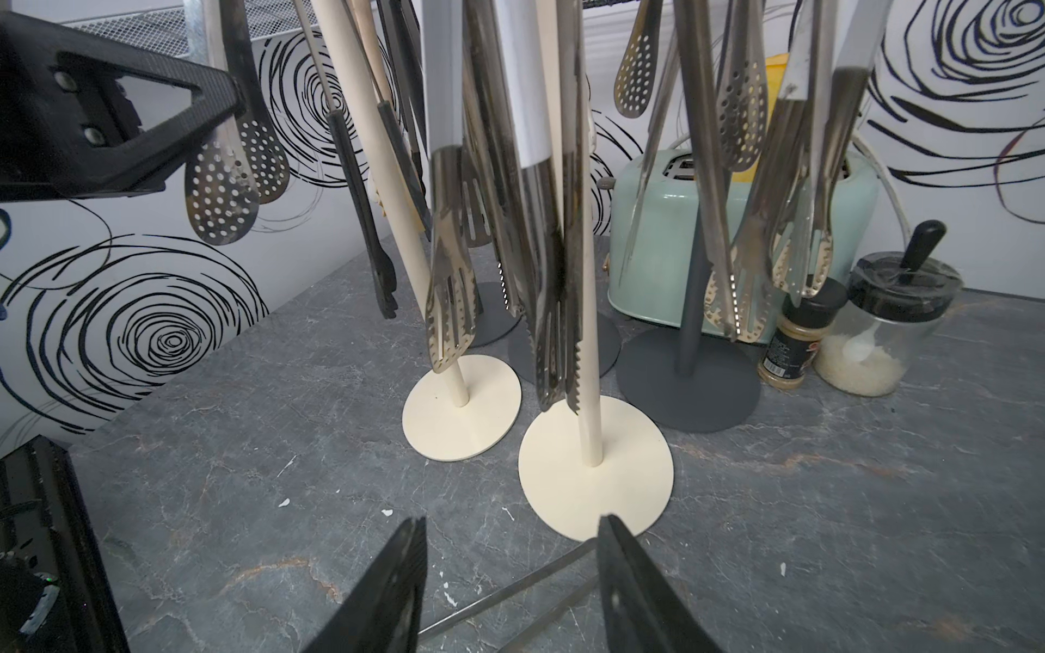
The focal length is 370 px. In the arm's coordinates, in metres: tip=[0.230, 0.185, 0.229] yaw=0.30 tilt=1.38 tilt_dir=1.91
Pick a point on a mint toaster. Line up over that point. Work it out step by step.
Mint toaster: at (651, 254)
Where the gripper would land: below the picture
Gap right in the picture ≈ 0.128 m
Gap up in the picture ≈ 0.310 m
Picture right, in the arm's axes = (cos(yaw), sin(yaw)) = (cos(0.30), sin(0.30)) = (0.955, 0.296)
Picture up, in the arm's axes = (-sin(yaw), cos(yaw)) = (-0.296, 0.955)
Move = gap right · picture right + gap up · picture up = 0.128 · (0.955, 0.296) + 0.310 · (-0.296, 0.955) = (0.030, 0.334) m
Goal = tip + move = (0.230, 0.185) + (0.030, 0.334) = (0.260, 0.519) m
Length of the move = √(0.030² + 0.334²) = 0.335 m
Lined up already (within 0.02 m)? 0.335 ≥ 0.02, so no
